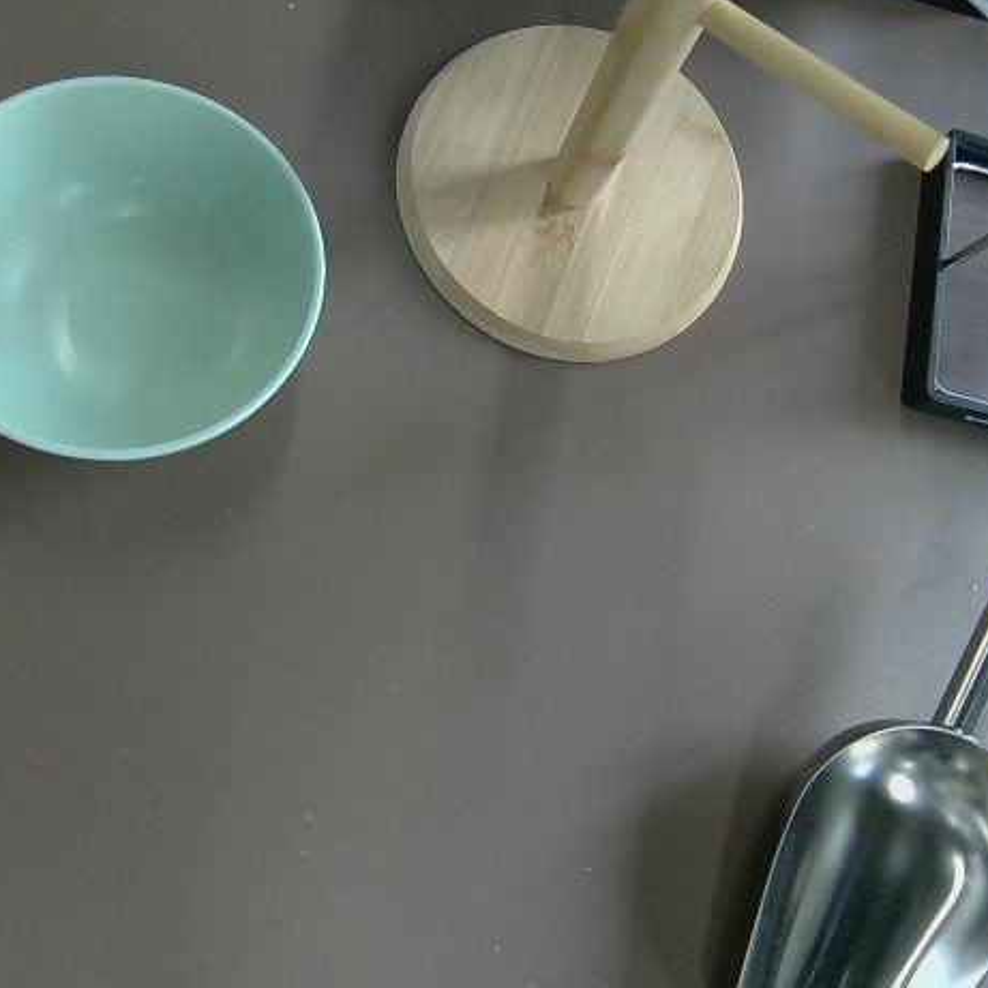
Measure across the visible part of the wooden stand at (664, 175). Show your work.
Real size ≈ 12.7 cm
Edges: (566, 27), (727, 269)
Size in the image = √((727 - 566)² + (269 - 27)²) = 291 px
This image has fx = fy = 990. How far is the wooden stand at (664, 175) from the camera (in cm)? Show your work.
Distance = focal length · real size / size in the image = 990 · 12.7 / 291 = 43.2 cm
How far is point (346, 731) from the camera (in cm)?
36.6
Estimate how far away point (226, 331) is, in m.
0.375
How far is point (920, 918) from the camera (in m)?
0.366
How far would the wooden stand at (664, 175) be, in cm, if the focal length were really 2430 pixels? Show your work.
Distance = focal length · real size / size in the image = 2430 · 12.7 / 291 = 106.1 cm
